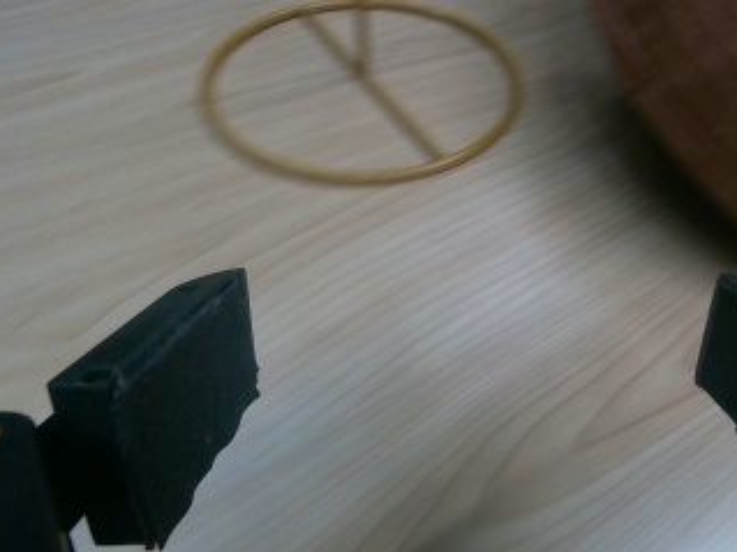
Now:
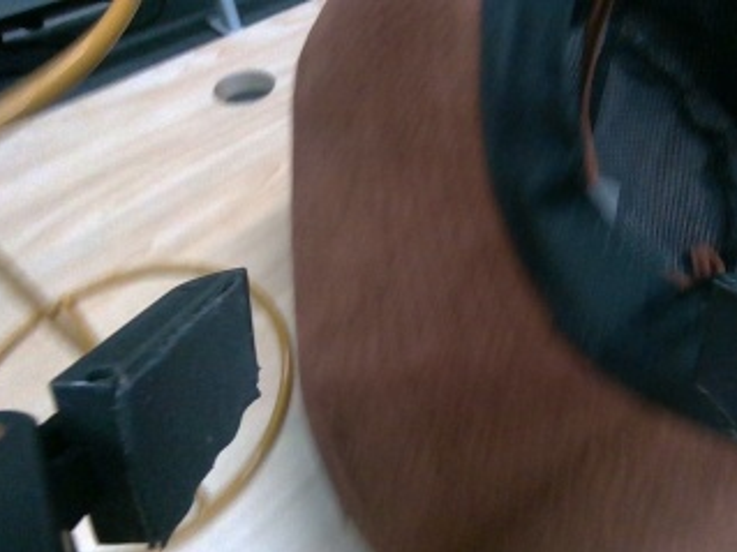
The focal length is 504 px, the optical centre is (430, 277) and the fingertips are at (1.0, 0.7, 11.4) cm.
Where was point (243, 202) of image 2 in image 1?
out of view
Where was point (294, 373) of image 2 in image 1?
[522, 100]
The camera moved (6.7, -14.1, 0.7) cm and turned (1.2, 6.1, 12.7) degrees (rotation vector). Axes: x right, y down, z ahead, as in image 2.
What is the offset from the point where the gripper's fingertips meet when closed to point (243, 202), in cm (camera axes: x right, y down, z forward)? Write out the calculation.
Match in image 1: out of view, so can't triangulate
Depth by eye ≈ 33.4 cm
Right of the camera = (x - centre x) * depth / focal length = (243 - 430) * 33.4 / 504 = -12.4 cm
Down from the camera = (y - centre y) * depth / focal length = (202 - 277) * 33.4 / 504 = -5.0 cm
Offset = (right, down, depth) - fingertips = (-12.4, -5.0, 33.4) - (1.0, 0.7, 11.4) = (-13.4, -5.7, 22.0) cm
Between the fingers? no
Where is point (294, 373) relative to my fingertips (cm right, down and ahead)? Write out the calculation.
Match in image 1: (522, 100)
Lens distortion: small
Corrected for the turn = (522, 100) rotated by (-1.2, -6.1, -12.7) degrees = (428, 104)
Shift in y = 104 - 373 = -269 px
Pixels from centre = 104 - 277 = -173 px
Depth = (focal length * move down - pixels from centre * move ahead) / shift = (504 * (-14.1) - (-173) * 0.7) / (-269) = (-7106.4 - (-121.1)) / (-269) = -6985.3 / (-269) = 26.0 cm
Right of the camera = (x - centre x) * depth / focal length = (294 - 430) * 26.0 / 504 = -7.0 cm
Down from the camera = (y - centre y) * depth / focal length = (373 - 277) * 26.0 / 504 = 5.0 cm
Offset = (right, down, depth) - fingertips = (-7.0, 5.0, 26.0) - (1.0, 0.7, 11.4) = (-8.0, 4.3, 14.6) cm
Between the fingers? no
